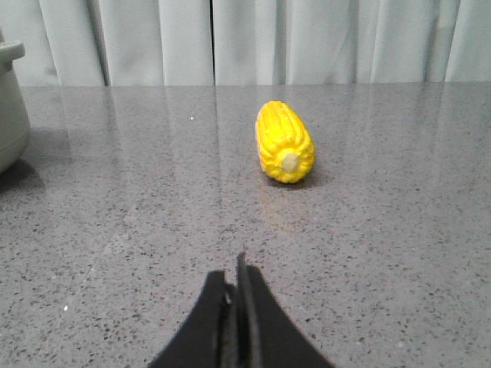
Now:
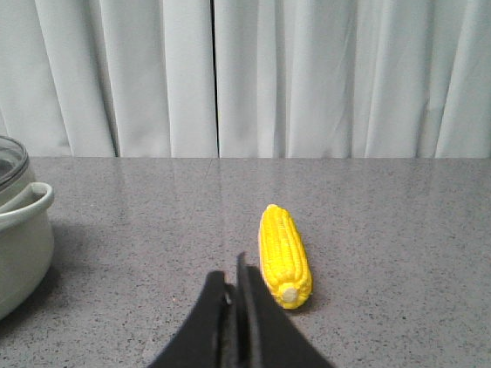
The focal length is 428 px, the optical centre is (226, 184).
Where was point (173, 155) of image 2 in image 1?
[166, 83]
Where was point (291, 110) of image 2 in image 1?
[292, 29]
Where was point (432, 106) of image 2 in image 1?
[441, 24]
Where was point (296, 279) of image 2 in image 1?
[296, 144]
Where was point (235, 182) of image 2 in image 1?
[232, 101]
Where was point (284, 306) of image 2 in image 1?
[284, 179]
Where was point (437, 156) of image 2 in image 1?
[447, 80]
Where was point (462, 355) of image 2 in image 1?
[486, 215]
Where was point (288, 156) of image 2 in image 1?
[288, 83]
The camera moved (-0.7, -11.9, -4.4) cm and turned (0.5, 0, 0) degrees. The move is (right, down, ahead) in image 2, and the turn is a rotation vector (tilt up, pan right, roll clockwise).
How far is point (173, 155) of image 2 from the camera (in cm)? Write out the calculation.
In image 1: (166, 83)
Lens distortion: small
With the camera's turn undone = (166, 83) rotated by (-0.5, 0, 0) degrees = (166, 87)
Shift in y = 87 − 155 = -68 px
Pixels from centre = 87 − 184 = -97 px
Depth = (focal length × move down − pixels from centre × move ahead) / shift = (428 × (-11.9) − (-97) × (-4.4)) / (-68) = (-5093.2 − 426.8) / (-68) = -5520 / (-68) = 81.2 cm
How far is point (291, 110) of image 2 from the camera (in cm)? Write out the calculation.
In image 1: (292, 29)
Lens distortion: small
With the camera's turn undone = (292, 29) rotated by (-0.5, 0, 0) degrees = (292, 33)
Shift in y = 33 − 110 = -77 px
Pixels from centre = 33 − 184 = -151 px
Depth = (focal length × move down − pixels from centre × move ahead) / shift = (428 × (-11.9) − (-151) × (-4.4)) / (-77) = (-5093.2 − 664.4) / (-77) = -5757.6 / (-77) = 74.8 cm
